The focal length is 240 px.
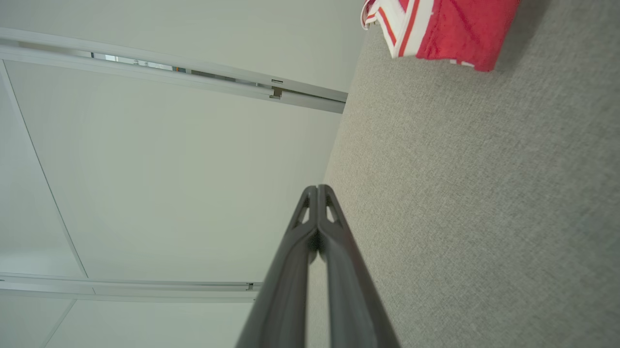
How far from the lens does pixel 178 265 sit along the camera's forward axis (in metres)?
1.13

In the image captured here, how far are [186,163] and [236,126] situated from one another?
233 mm

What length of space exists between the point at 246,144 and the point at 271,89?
214mm

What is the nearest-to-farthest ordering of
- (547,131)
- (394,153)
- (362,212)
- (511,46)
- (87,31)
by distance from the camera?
(547,131) → (511,46) → (394,153) → (362,212) → (87,31)

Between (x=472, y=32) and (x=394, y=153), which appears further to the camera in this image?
(x=394, y=153)

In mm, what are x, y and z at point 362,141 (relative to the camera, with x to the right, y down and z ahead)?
(75, -44, 333)

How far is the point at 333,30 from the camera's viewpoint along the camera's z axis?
684mm

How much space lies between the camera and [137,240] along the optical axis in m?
1.02

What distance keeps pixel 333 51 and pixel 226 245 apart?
92.0 cm

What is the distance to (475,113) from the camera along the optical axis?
166 millimetres

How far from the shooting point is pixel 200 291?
121.9 centimetres

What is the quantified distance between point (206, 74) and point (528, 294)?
81.2 centimetres

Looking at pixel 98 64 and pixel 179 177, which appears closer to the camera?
pixel 98 64

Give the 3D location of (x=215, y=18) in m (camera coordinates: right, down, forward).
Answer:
(-0.255, -0.423, 0.640)

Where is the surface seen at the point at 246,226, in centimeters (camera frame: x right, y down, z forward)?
(-27.3, 24.0, 105.0)

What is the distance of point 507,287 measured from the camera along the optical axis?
13.8 cm

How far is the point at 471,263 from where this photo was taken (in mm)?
160

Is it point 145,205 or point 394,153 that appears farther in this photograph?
point 145,205

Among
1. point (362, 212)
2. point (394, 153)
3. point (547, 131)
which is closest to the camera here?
point (547, 131)

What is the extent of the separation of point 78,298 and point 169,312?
52.3cm

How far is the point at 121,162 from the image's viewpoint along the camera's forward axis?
2.692 ft

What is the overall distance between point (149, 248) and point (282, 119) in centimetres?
84.7

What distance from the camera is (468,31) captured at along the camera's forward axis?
13.9 cm
